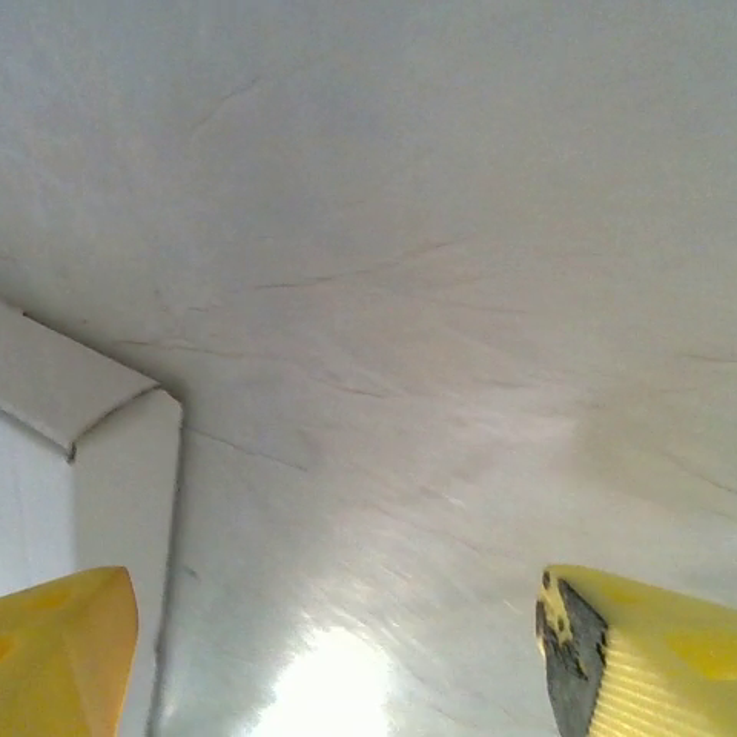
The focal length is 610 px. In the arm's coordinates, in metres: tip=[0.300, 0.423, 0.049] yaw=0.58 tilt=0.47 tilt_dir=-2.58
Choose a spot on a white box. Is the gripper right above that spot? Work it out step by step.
White box: pixel (9, 456)
Spot straight below the gripper: (411, 477)
Error right in the picture: about -0.074 m
Error up in the picture: about 0.003 m
Picture right, in the arm's axes = (cos(yaw), sin(yaw)) = (cos(0.58), sin(0.58)) = (0.836, 0.548)
Picture up, in the arm's axes = (-sin(yaw), cos(yaw)) = (-0.548, 0.836)
Move = error right * picture right + error up * picture up = -0.074 * (0.836, 0.548) + 0.003 * (-0.548, 0.836) = (-0.064, -0.038) m
New position = tip + move = (0.300, 0.423) + (-0.064, -0.038) = (0.236, 0.385) m
Distance to move = sqrt((-0.064)^2 + (-0.038)^2) = 0.074 m
Lined up (within 0.02 m)? 0.074 >= 0.02, so no
